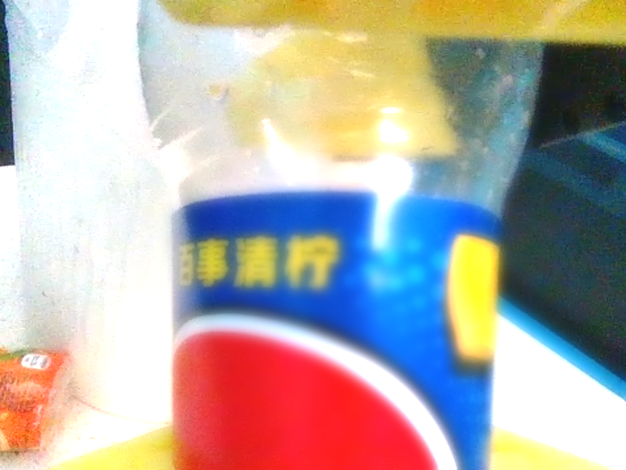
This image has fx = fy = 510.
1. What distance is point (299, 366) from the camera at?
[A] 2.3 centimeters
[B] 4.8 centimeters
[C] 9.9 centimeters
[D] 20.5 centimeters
B
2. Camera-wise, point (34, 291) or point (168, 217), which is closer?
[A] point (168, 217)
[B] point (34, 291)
A
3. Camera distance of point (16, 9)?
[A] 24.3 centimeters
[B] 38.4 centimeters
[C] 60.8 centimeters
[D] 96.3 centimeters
A
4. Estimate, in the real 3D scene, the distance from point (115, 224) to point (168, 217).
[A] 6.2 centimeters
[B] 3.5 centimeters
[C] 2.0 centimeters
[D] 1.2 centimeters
B
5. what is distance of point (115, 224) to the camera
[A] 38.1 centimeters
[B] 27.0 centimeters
B
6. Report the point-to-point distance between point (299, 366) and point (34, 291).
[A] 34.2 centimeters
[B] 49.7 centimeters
A
